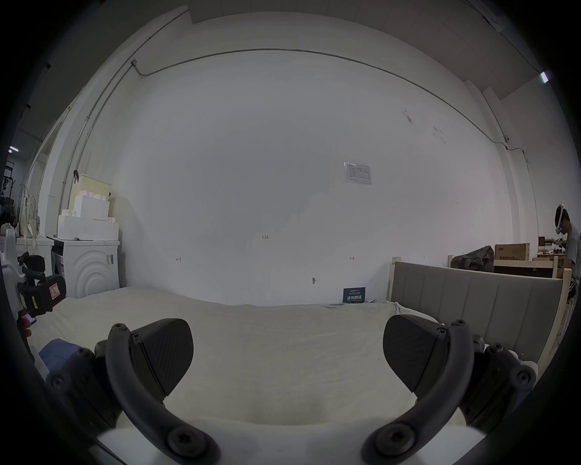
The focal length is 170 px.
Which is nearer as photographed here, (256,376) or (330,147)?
(256,376)

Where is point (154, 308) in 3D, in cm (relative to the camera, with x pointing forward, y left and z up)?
(71.2, 77.4, -42.5)

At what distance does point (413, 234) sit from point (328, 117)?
3.972 ft

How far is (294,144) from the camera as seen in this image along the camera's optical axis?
46.46 inches

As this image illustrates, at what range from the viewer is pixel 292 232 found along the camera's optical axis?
44.95 inches

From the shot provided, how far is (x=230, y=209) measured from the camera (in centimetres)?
112.4

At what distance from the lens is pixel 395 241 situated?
1.191 meters

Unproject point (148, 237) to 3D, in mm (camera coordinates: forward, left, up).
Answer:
(1067, 1135, -36)

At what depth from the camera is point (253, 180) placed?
1.146 m

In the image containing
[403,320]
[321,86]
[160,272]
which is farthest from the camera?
[321,86]

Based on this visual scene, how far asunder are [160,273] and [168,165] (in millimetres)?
866

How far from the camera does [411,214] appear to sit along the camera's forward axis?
1.216 meters

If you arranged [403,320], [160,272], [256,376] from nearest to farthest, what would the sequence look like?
1. [403,320]
2. [256,376]
3. [160,272]

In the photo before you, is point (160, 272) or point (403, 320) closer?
point (403, 320)

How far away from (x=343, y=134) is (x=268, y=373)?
1556 mm

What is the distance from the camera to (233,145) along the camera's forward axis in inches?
45.26

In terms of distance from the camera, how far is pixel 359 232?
117.3cm

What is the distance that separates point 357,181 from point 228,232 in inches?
39.35

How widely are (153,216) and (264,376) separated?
134.1 centimetres

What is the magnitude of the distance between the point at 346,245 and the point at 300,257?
33.7 centimetres

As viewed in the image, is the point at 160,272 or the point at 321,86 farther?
the point at 321,86

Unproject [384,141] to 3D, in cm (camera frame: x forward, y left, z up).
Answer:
(124.0, -83.1, 80.9)

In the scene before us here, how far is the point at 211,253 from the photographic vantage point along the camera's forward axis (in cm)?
109.6
